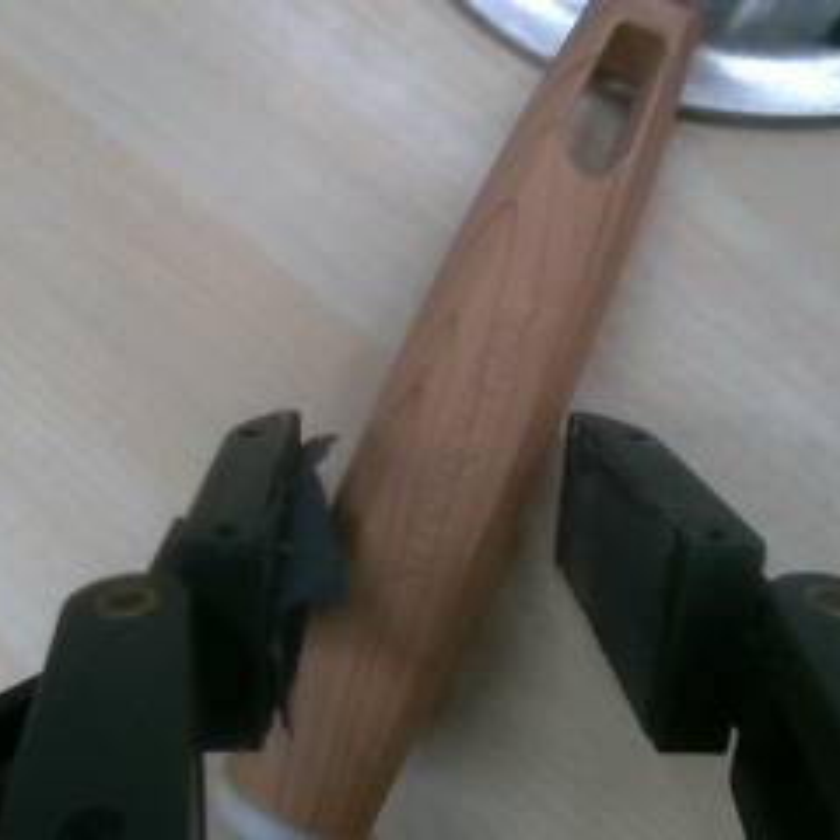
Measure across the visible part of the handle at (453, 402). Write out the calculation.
Physical span ≈ 2.1 cm
Edges: (390, 377), (552, 442)
Span in the image = √((552 − 390)² + (442 − 377)²) = 175 px
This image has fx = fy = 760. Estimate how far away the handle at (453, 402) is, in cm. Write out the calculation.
Distance = focal length × physical span ÷ span in the image = 760 × 2.1 ÷ 175 = 9.1 cm
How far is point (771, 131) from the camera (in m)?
0.116
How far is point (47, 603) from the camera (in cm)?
13.1
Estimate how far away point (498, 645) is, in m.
0.121
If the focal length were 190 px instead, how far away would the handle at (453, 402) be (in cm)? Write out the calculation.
Distance = focal length × physical span ÷ span in the image = 190 × 2.1 ÷ 175 = 2.3 cm
